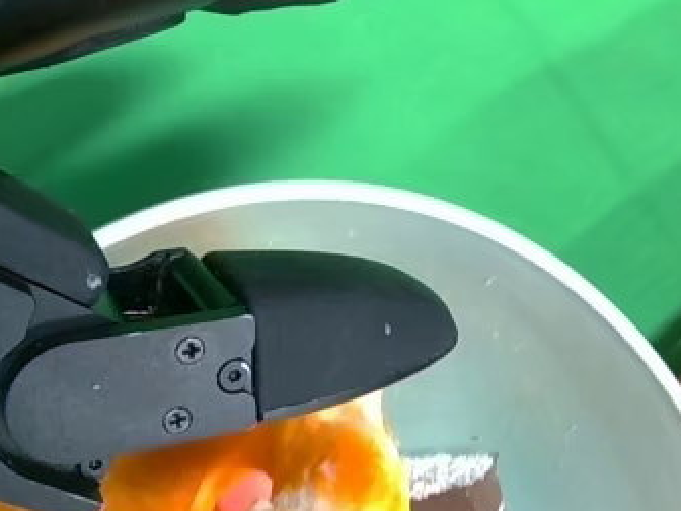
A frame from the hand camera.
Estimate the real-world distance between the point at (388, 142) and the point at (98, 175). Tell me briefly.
Straight line: 0.099 meters.

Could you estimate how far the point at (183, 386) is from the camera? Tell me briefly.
Roughly 0.119 meters from the viewpoint.

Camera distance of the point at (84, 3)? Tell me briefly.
Depth: 0.077 meters.

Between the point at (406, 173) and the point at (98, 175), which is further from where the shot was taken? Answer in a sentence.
The point at (406, 173) is the farther one.

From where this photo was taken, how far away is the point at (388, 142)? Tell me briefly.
Approximately 0.276 meters.

